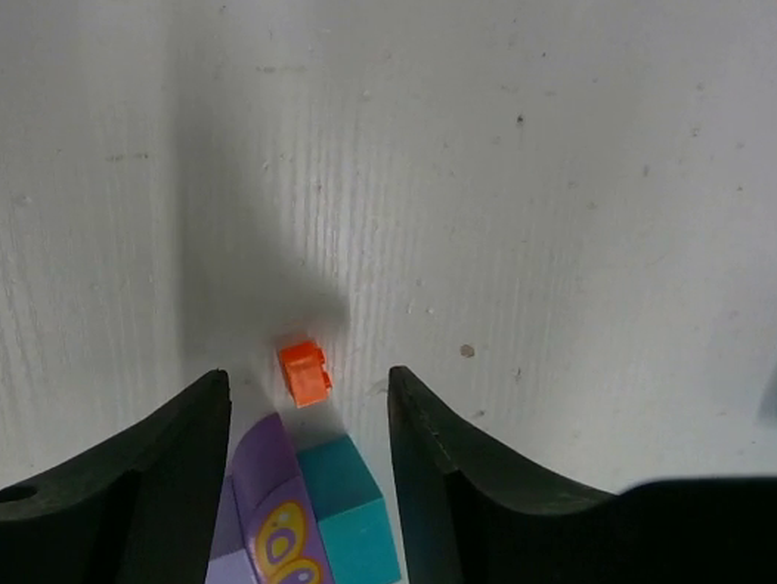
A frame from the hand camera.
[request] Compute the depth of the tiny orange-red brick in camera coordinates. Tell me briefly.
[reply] 16.3 cm or so.
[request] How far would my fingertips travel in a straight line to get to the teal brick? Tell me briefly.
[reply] Estimated at 3.7 cm.
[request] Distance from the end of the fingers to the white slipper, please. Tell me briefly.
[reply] I don't see the white slipper anywhere in the frame.
